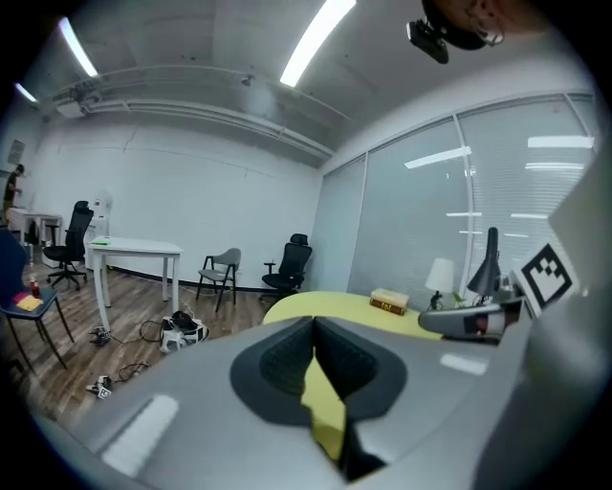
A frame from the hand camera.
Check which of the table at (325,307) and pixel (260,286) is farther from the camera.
pixel (260,286)
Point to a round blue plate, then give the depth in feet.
This image doesn't seem to have a round blue plate in it.
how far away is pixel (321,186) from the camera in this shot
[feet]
around 8.8 feet
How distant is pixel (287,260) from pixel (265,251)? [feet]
around 1.4 feet
